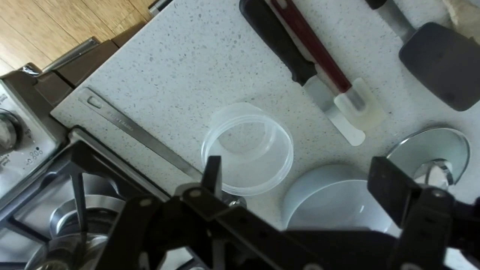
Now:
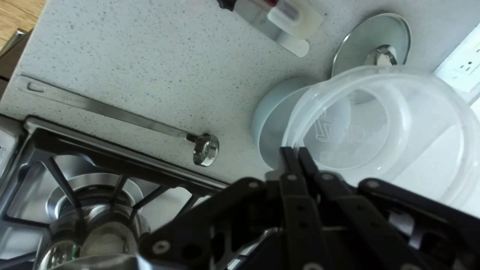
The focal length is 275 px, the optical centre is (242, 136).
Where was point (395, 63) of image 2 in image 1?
[451, 180]
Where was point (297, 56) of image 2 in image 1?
[350, 143]
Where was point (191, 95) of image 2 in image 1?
[235, 150]
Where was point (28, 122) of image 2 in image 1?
[74, 132]
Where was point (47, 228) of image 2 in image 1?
[45, 243]
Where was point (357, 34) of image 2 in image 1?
[417, 140]
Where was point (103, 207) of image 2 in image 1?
[106, 238]
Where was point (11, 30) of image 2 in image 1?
[84, 33]
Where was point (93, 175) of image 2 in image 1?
[109, 199]
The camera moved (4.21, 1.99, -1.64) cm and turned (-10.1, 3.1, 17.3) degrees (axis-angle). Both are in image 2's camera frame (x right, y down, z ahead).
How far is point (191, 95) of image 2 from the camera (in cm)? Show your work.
In image 1: (235, 150)
Lens distortion: small
With the camera's turn undone = (235, 150) rotated by (10.1, -3.1, -17.3) degrees = (217, 106)
Parallax in x = 217 − 191 = 26 px
Pixels from centre = 217 − 242 = -25 px
Depth = (focal length × move right − pixels from centre × move ahead) / parallax = (275 × 4.21 − (-25) × (-1.64)) / 26 = (1157.75 − 41) / 26 = 1116.75 / 26 = 43.0 cm
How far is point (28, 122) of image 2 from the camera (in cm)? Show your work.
In image 1: (74, 132)
Lens distortion: small
With the camera's turn undone = (74, 132) rotated by (10.1, -3.1, -17.3) degrees = (52, 138)
Parallax in x = 52 − 28 = 24 px
Pixels from centre = 52 − 242 = -190 px
Depth = (focal length × move right − pixels from centre × move ahead) / parallax = (275 × 4.21 − (-190) × (-1.64)) / 24 = (1157.75 − 311.6) / 24 = 846.15 / 24 = 35.3 cm
